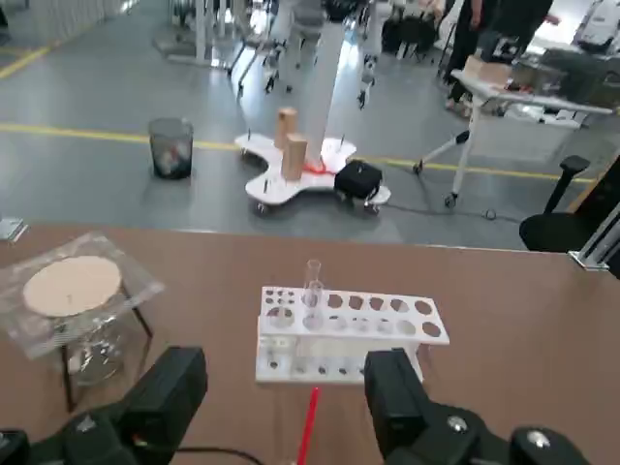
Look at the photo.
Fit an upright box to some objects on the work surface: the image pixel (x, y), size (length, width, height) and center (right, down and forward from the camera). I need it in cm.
white test tube rack: [354, 324], [22.1, 10.9, 10.0], [4.6, 12.6, 48.1] cm

